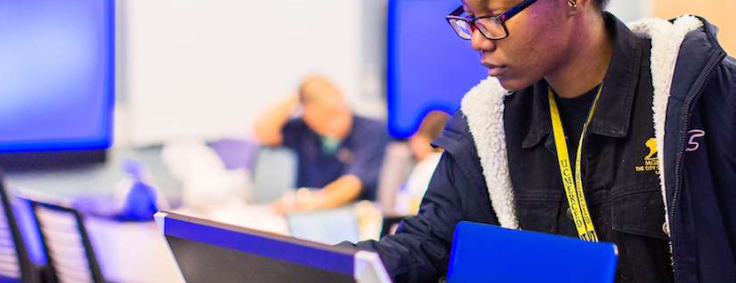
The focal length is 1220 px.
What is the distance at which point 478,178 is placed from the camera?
75.6 inches

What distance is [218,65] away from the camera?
6.64 m

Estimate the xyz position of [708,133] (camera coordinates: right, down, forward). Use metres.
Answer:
(0.47, -0.01, 1.70)

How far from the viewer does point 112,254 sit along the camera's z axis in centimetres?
425

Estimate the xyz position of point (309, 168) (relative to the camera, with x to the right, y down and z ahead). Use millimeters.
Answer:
(-309, 143, 6477)

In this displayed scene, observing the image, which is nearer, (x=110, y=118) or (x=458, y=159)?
(x=458, y=159)

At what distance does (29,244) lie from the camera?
15.5 ft

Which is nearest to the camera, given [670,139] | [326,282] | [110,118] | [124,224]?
[326,282]

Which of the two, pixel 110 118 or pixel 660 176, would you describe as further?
pixel 110 118

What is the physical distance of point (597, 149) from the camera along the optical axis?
1.82 m

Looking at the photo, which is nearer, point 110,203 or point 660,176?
point 660,176

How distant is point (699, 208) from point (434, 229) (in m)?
0.42

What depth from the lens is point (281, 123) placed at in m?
6.64

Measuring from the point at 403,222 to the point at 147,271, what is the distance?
6.90 feet

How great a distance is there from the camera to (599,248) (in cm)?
135

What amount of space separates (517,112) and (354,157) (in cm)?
424

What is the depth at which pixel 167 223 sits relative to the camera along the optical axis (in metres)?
1.53

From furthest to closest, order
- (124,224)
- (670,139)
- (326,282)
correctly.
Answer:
(124,224) > (670,139) > (326,282)

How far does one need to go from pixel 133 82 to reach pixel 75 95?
31 centimetres

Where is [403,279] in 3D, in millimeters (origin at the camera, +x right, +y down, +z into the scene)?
(53, 209, 1840)

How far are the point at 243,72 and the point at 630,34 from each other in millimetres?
5044

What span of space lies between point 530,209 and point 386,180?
385cm

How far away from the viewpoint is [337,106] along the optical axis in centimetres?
618
